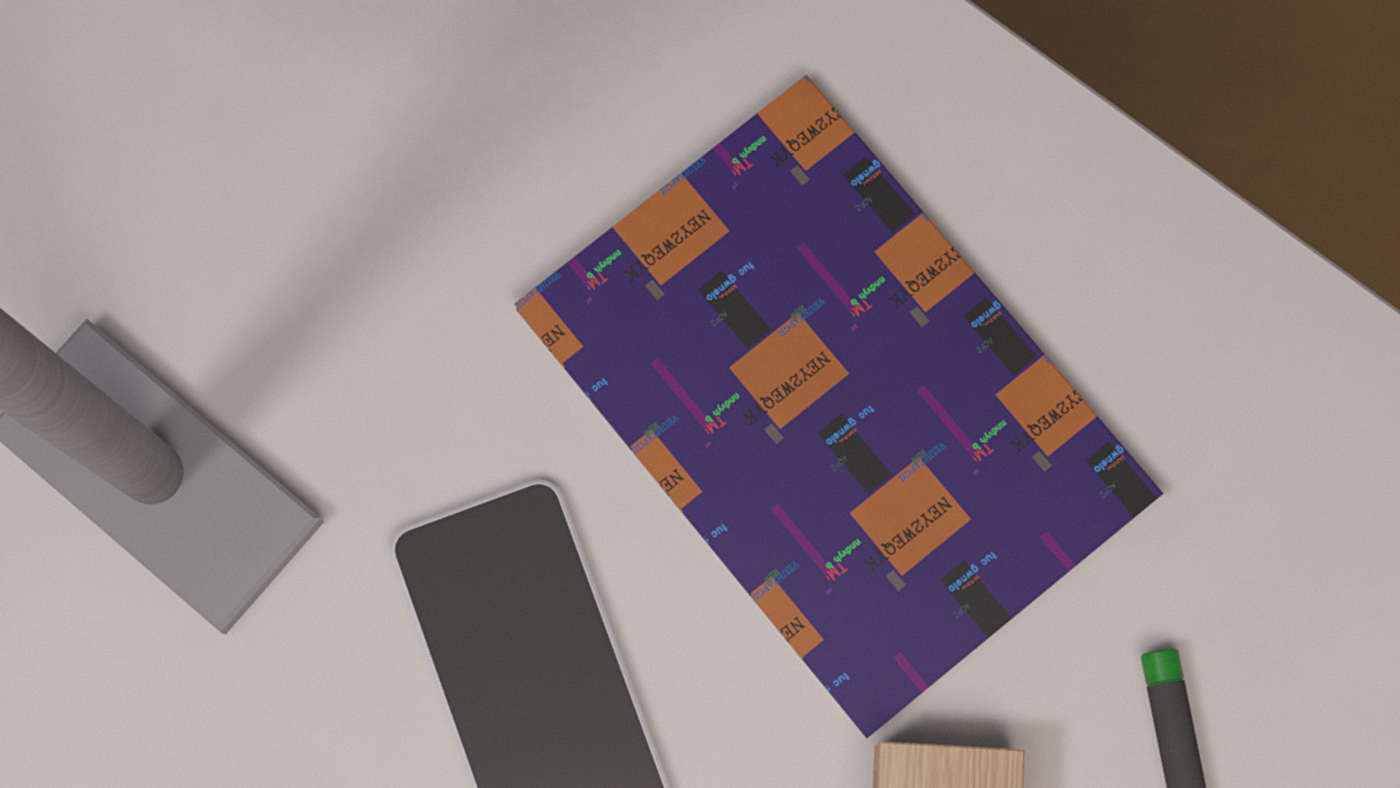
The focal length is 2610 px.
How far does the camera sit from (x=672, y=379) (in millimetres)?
1051

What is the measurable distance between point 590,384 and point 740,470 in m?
0.070

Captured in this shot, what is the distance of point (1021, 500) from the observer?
1042mm

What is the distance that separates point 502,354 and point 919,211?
0.591 feet

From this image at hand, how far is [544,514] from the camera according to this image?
41.09 inches

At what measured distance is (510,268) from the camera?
107.1cm

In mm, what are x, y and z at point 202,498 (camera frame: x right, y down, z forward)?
(-198, 42, 1038)

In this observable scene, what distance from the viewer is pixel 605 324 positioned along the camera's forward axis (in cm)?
105.5

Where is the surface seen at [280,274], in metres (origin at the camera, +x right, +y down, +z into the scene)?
(-0.172, -0.049, 1.070)

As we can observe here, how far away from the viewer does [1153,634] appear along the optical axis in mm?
1043

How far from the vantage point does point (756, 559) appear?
40.85 inches

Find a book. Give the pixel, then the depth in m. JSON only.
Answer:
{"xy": [837, 404], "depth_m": 1.049}

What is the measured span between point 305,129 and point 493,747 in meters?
0.268

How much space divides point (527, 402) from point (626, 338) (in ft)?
0.159

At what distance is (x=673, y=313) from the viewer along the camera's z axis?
105.6 centimetres
